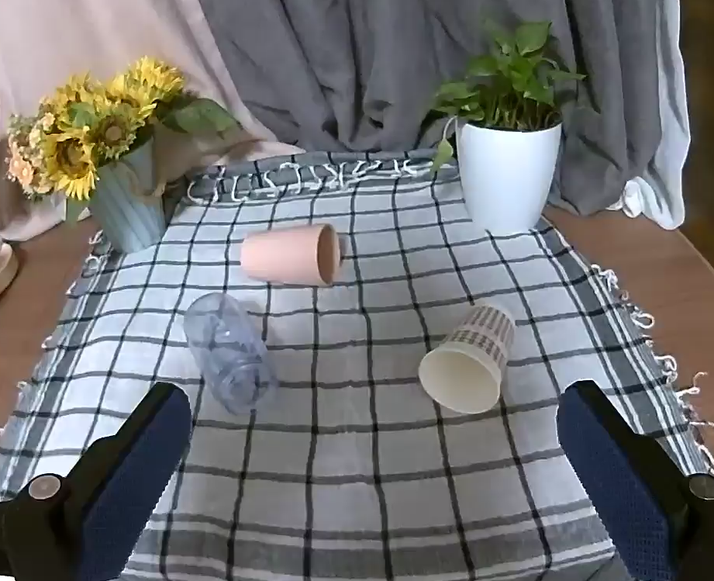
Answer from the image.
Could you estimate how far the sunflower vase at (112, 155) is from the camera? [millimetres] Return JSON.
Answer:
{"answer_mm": 511}
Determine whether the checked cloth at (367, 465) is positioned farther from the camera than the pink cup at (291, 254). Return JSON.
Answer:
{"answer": false}
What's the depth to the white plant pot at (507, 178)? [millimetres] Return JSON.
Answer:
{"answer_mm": 559}
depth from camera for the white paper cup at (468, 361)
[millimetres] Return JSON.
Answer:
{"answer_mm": 386}
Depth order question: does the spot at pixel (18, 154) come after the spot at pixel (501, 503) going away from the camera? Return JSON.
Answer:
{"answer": true}
